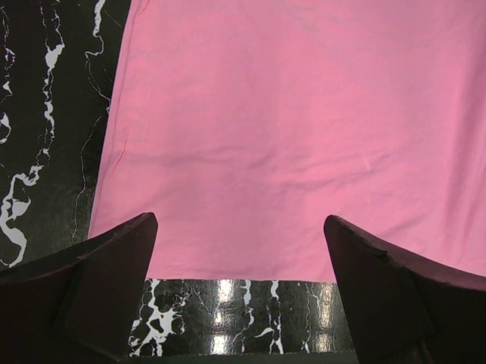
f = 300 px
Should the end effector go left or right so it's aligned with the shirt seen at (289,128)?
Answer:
From the hand's current position, the shirt seen at (289,128) is to the right.
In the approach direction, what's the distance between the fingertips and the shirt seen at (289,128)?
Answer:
The along-axis distance from the fingertips to the shirt seen at (289,128) works out to 20.4 cm.
